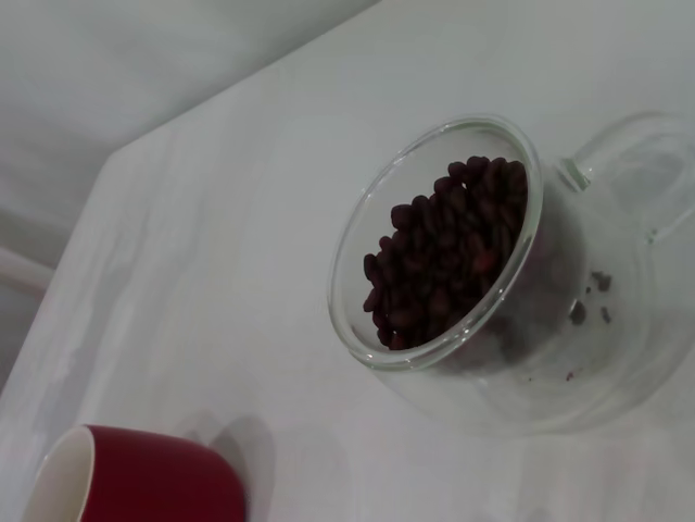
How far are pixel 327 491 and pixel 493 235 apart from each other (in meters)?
0.147

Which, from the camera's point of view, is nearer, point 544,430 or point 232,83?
point 544,430

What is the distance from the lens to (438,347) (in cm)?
17.3

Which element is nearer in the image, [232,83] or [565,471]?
[565,471]

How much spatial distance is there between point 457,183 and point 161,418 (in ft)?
0.971

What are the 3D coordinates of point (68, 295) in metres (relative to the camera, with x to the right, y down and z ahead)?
(-0.310, 0.035, 0.719)

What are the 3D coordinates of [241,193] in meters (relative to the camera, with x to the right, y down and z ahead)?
(-0.084, -0.052, 0.490)

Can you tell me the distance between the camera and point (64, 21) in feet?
2.001

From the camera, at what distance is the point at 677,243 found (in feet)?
0.702

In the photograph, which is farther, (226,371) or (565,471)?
(226,371)

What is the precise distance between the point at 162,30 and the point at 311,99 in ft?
0.663

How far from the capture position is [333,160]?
1.332ft

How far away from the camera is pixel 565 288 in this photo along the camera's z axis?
191 mm

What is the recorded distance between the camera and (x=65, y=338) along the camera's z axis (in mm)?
660

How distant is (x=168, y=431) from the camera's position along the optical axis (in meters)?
0.418

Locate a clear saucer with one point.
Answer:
(642, 315)

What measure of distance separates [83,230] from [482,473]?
0.678m

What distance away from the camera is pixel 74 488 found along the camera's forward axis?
0.317 meters
